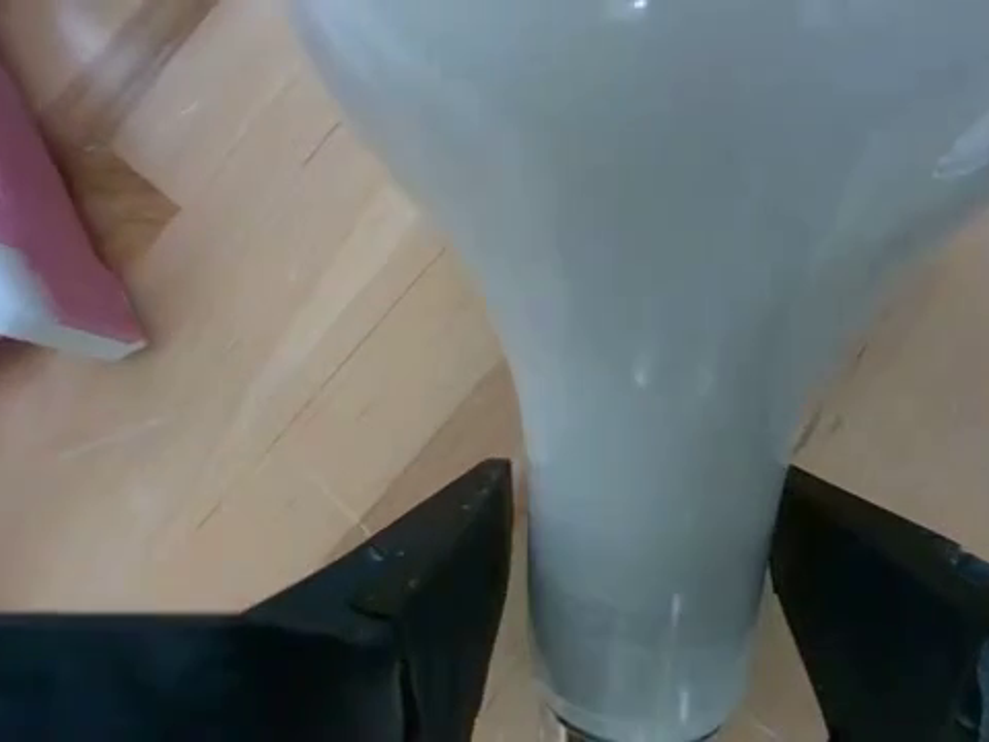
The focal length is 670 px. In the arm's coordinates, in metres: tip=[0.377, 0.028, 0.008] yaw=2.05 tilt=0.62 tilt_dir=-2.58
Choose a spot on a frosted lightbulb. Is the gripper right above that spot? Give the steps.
Frosted lightbulb: at (687, 289)
Going straight down, the gripper lands at: (619, 490)
Offset right in the image: about 0.008 m
Offset up in the image: about 0.022 m
Image right, in the arm's axes = (cos(yaw), sin(yaw)) = (cos(2.05), sin(2.05)) = (-0.461, 0.887)
Image up, in the arm's axes = (-sin(yaw), cos(yaw)) = (-0.887, -0.461)
Move = offset right * image right + offset up * image up = 0.008 * (-0.461, 0.887) + 0.022 * (-0.887, -0.461) = (-0.023, -0.003) m
Target = tip + move = (0.377, 0.028) + (-0.023, -0.003) = (0.354, 0.025) m
Distance to move = sqrt((-0.023)^2 + (-0.003)^2) = 0.023 m
Lined up (within 0.02 m)? 0.023 >= 0.02, so no
